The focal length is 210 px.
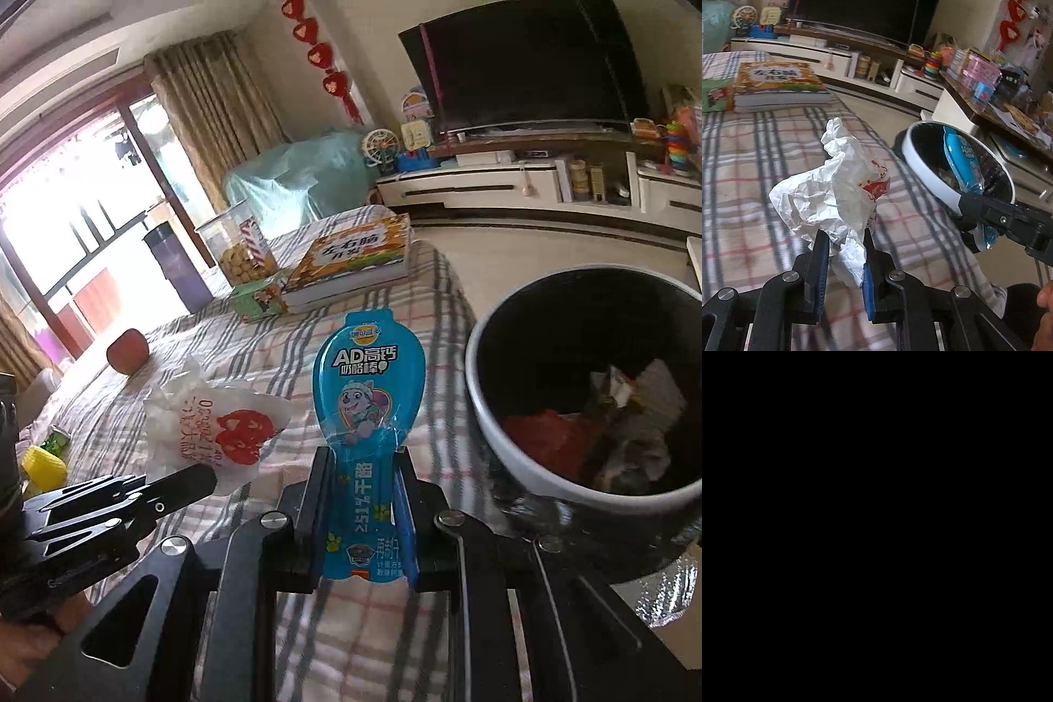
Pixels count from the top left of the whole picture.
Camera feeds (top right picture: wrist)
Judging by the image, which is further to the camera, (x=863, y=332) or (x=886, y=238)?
(x=886, y=238)

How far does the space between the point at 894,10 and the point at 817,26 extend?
646mm

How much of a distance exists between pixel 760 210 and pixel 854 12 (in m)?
1.75

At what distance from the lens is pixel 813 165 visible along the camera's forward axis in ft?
0.73

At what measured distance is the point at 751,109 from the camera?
10.59 inches

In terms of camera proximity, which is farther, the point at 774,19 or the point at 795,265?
the point at 774,19

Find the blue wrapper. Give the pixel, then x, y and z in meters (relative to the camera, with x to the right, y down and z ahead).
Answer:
(961, 157), at (0.067, -0.014, 0.160)

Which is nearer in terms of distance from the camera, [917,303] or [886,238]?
[917,303]

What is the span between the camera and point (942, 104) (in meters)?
1.30

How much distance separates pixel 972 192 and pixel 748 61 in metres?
0.57

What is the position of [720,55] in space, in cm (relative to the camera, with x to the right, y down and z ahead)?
(-42.8, -35.6, 42.1)

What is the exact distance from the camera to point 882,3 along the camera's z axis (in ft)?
4.14

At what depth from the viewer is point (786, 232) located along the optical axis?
16.2 cm

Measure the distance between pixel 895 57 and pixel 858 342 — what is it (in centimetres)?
169.1

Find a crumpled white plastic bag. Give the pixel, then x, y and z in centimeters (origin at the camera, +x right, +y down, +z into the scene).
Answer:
[836, 182], at (-1.8, 0.3, 9.4)

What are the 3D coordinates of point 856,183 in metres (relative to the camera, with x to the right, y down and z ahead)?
(-0.010, 0.004, 0.101)

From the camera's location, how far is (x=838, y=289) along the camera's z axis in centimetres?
14.4

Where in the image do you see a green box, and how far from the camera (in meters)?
(709, 101), 0.232 meters

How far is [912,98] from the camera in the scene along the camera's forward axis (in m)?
1.62

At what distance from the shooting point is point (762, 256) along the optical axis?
0.14 meters
